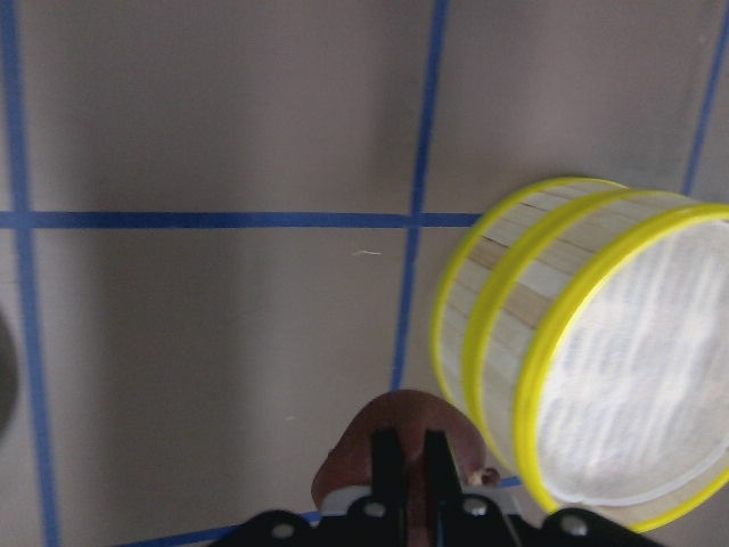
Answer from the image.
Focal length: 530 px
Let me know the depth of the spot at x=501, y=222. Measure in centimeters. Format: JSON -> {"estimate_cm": 36.9}
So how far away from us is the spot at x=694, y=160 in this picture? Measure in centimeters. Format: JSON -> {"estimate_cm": 43.5}
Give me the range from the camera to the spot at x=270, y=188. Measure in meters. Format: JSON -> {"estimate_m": 0.336}
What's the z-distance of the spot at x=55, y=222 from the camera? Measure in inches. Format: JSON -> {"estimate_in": 12.0}
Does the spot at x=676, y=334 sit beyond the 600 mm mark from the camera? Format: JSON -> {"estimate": false}
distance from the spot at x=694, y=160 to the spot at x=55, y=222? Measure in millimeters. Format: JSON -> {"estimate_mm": 474}
